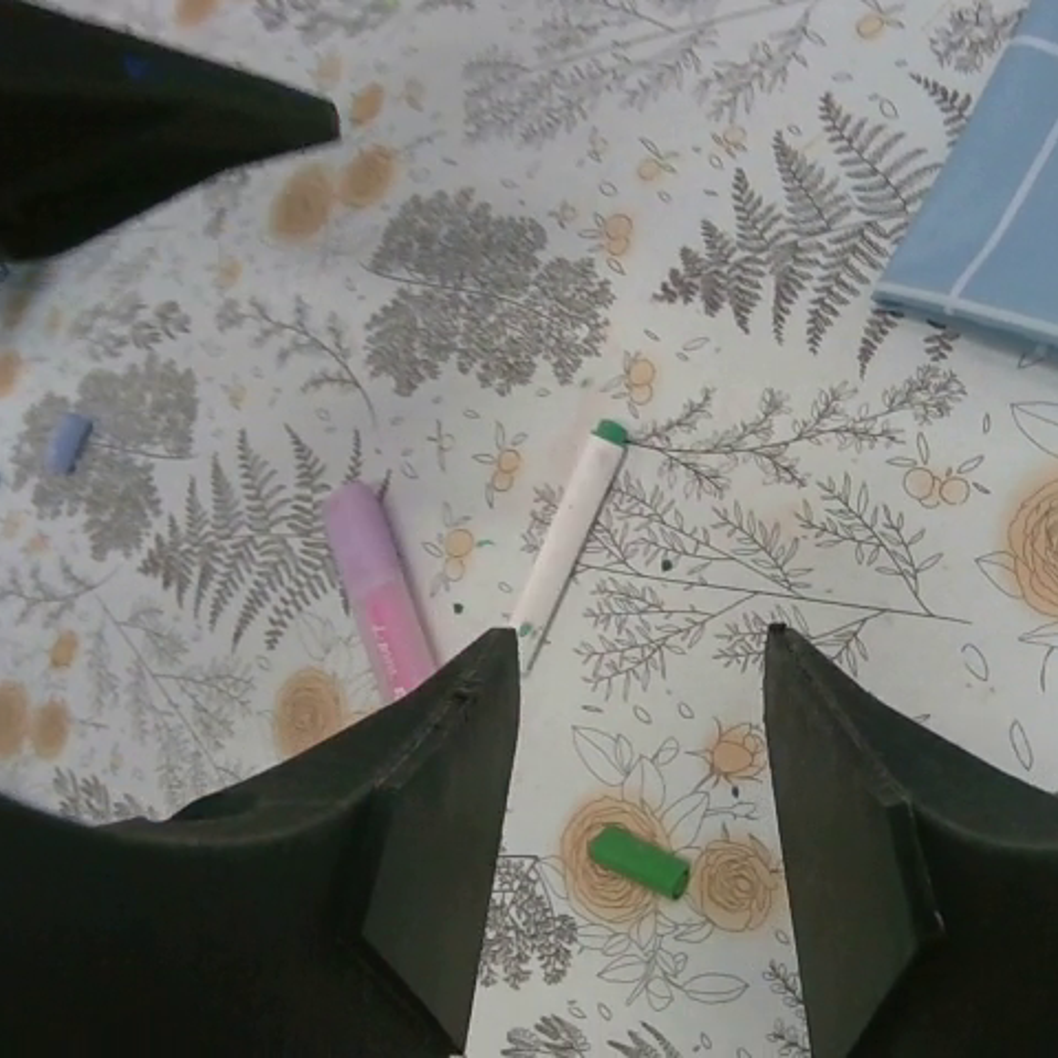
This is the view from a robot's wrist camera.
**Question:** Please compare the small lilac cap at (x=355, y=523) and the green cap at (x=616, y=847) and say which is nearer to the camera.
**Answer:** the green cap

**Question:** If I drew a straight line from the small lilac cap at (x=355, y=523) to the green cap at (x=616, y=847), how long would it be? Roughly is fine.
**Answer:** 6 inches

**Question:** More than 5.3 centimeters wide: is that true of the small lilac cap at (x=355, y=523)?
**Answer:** no

